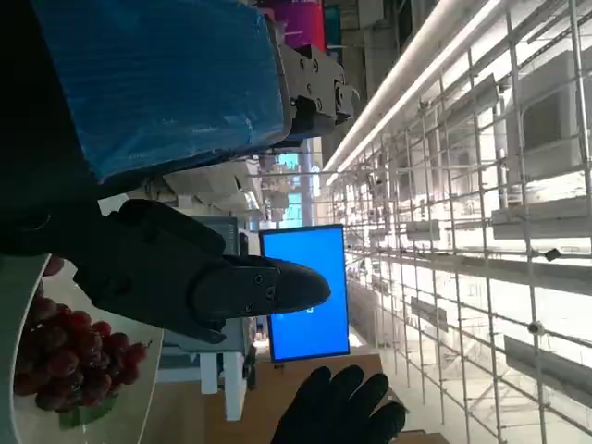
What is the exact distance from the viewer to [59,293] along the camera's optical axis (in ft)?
1.01

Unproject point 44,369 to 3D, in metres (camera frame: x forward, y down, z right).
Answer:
(0.238, 0.096, -0.166)

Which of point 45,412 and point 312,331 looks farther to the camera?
point 312,331

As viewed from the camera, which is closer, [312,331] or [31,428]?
[31,428]

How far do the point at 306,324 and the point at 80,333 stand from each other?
131.0 cm

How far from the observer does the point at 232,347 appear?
1.11 meters

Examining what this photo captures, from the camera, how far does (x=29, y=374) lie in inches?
9.37

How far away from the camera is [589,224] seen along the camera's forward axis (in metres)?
2.61

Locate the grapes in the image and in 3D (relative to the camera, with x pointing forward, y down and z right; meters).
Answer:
(64, 356), at (0.241, 0.089, -0.155)

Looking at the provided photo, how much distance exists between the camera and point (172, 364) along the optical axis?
1358 millimetres

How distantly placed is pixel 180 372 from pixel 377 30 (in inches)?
214.19

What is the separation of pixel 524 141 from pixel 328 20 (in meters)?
3.00

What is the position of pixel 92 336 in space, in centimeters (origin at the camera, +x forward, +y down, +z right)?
(26.0, 8.1, -14.6)

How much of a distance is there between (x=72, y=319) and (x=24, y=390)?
2.03 inches

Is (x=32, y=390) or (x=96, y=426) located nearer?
(x=32, y=390)

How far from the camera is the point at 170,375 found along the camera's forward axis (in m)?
1.36

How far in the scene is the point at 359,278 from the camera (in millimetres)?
6257

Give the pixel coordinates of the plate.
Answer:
[33,422]

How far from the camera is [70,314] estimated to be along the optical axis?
10.33 inches
